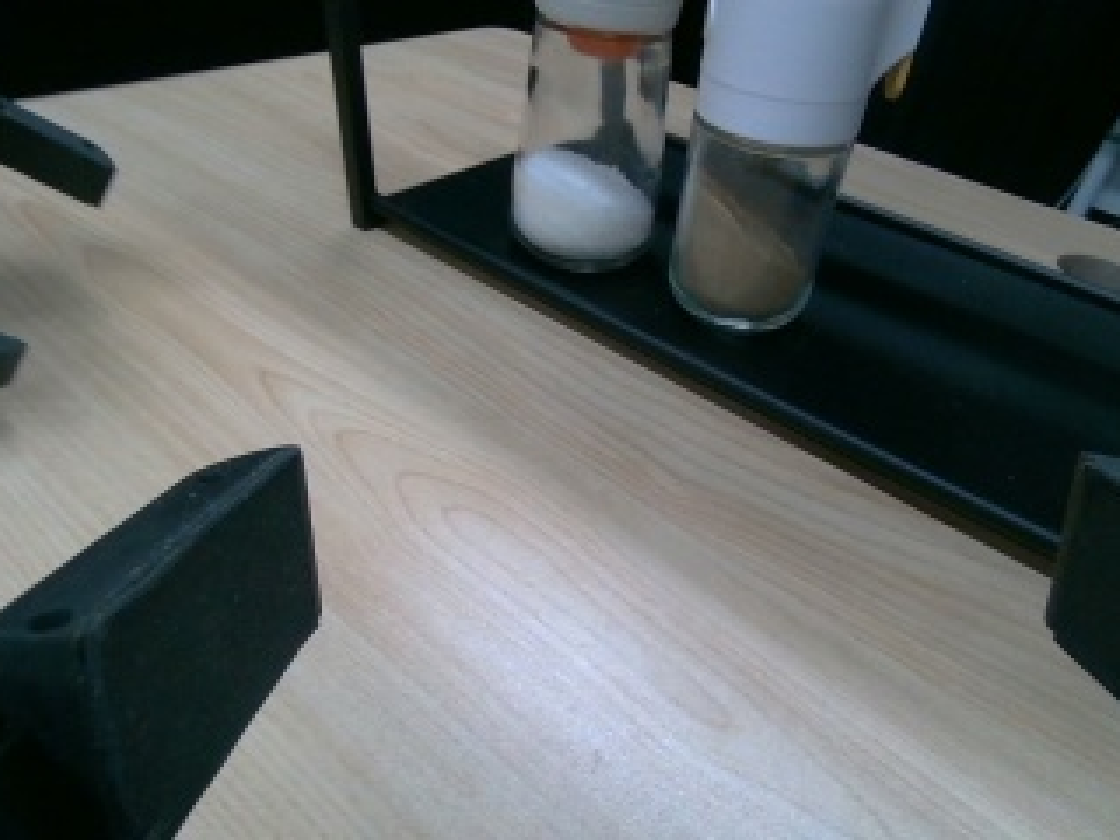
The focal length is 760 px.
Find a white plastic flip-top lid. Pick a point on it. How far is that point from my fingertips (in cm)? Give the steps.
Where the fingertips would meet: at (671, 464), depth ≈ 11.2 cm
White plastic flip-top lid: at (799, 54), depth ≈ 23.8 cm
Forward = object depth - fingertip depth = 23.8 - 11.2 = 12.6 cm
Right of the fingertips ≈ 5.1 cm
Down from the fingertips ≈ -12.2 cm
Straight-line distance = sqrt(forward^2 + right^2 + down^2) = sqrt(12.6^2 + 5.1^2 + (-12.2)^2) = 18.3 cm
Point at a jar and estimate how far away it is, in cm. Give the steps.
Position in the image: (589, 155)
Edges: (523, 123), (662, 141)
Apparent span = sqrt((662 - 523)^2 + (141 - 123)^2) = 140 px
Actual span ≈ 5.7 cm
Depth = focal length * actual span / apparent span = 760 * 5.7 / 140 = 30.9 cm
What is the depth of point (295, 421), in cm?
25.9
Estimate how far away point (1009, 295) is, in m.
0.363
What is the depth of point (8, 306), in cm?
29.2
